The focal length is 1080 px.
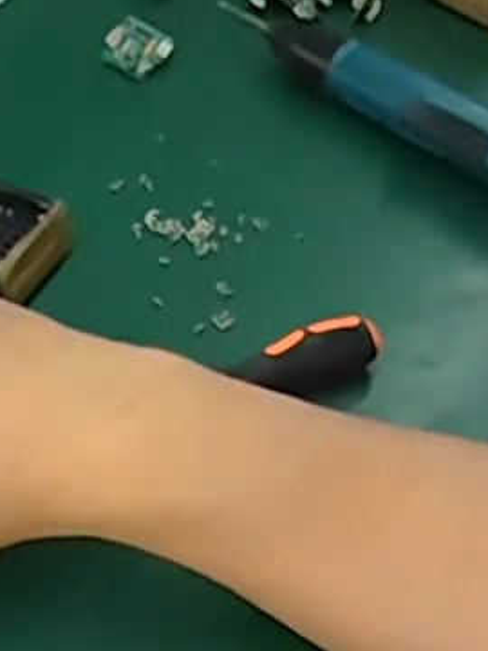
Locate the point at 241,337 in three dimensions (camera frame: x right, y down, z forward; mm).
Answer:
(-1, 5, 479)

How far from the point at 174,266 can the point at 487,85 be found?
0.26 metres

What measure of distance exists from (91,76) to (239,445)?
34.5cm

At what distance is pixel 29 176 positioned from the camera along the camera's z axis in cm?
54.3

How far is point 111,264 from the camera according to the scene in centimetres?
50.4

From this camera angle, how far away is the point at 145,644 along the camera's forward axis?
36.8 cm

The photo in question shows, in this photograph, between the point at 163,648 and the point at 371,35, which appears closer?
the point at 163,648

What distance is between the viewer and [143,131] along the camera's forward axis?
0.56 meters

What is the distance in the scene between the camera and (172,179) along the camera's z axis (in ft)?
1.79

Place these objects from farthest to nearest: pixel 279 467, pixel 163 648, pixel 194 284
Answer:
pixel 194 284 → pixel 163 648 → pixel 279 467

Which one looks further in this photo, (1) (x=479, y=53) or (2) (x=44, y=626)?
(1) (x=479, y=53)

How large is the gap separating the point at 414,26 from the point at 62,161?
24.7 cm

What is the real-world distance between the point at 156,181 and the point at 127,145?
0.03 meters

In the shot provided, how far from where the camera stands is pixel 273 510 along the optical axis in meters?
0.32

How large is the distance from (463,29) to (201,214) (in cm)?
23.2

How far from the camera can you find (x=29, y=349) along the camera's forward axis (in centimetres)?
33.5

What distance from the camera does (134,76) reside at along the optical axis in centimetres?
60.5

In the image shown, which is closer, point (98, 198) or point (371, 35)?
point (98, 198)

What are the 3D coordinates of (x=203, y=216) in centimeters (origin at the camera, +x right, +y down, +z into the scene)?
(-1.9, -5.2, 52.3)

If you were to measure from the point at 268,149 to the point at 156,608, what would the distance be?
10.57 inches

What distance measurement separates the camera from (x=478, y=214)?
52.7cm

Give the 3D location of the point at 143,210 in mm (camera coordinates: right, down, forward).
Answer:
(-48, -55, 530)

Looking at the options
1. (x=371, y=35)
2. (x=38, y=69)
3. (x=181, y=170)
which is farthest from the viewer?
(x=371, y=35)
